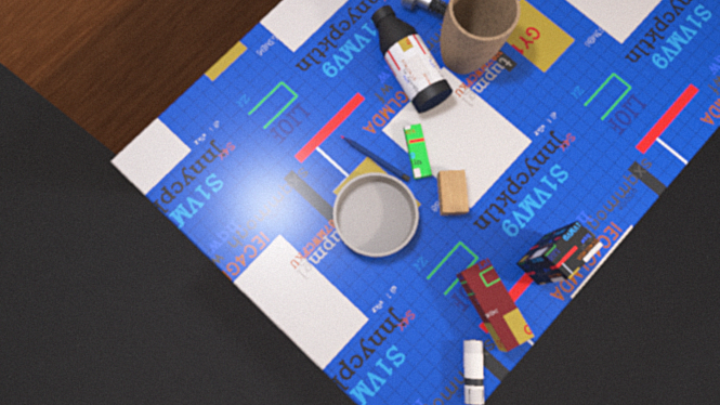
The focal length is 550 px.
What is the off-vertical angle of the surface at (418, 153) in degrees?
90
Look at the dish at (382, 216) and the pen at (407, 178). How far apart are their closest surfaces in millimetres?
12
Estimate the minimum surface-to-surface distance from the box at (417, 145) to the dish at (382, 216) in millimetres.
21
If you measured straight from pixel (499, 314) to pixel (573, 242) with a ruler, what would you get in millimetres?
116
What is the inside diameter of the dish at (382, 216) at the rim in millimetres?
95
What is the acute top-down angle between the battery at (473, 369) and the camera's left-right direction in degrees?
89
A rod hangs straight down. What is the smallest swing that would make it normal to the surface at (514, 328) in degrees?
0
